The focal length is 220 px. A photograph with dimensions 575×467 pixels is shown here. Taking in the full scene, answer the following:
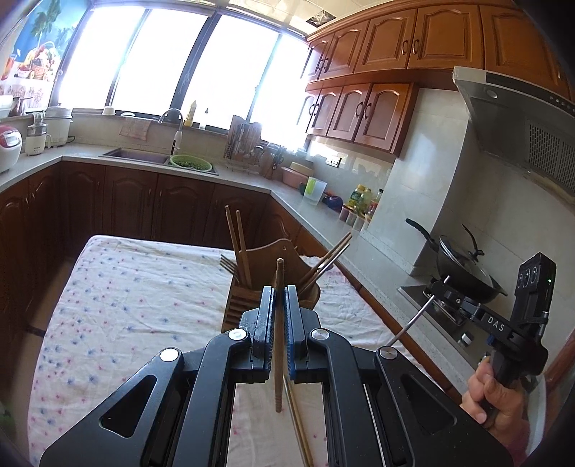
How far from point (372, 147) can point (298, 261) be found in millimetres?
941

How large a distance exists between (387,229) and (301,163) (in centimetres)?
124.9

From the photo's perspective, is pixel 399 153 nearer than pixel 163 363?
No

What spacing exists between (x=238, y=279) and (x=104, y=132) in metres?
1.815

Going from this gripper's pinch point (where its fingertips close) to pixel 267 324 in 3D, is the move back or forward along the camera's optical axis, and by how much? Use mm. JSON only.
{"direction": "back", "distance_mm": 46}

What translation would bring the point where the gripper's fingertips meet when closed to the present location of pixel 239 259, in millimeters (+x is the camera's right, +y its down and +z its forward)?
(-54, -1, 191)

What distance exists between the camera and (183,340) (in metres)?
0.322

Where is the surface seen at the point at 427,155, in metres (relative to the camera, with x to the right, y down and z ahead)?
(0.672, -0.358, 0.775)

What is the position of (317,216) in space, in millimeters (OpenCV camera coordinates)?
(214, -103, 1158)

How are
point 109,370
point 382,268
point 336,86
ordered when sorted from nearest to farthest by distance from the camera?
1. point 109,370
2. point 382,268
3. point 336,86

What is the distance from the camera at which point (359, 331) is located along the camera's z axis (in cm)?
48.9

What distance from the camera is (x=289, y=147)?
76.68 inches

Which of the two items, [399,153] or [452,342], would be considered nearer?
[452,342]

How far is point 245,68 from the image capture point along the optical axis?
1.568m

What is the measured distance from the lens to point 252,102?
68.48 inches

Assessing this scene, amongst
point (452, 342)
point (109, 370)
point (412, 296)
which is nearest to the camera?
point (109, 370)

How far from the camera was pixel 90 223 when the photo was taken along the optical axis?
3.416 ft

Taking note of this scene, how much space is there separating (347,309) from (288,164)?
155.2 cm

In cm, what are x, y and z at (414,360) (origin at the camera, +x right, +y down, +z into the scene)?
(35.1, 31.8, 41.8)

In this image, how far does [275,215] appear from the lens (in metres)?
1.312

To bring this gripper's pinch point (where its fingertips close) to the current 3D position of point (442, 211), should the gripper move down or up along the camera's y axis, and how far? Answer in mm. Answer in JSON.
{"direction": "up", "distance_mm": 136}

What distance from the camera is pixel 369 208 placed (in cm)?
126.3

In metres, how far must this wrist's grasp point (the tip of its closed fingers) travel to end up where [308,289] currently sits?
0.261

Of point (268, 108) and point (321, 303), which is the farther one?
point (268, 108)

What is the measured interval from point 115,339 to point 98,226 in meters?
1.219

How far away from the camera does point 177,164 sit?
50.76 inches

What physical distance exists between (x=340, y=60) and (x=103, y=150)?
1.749 metres
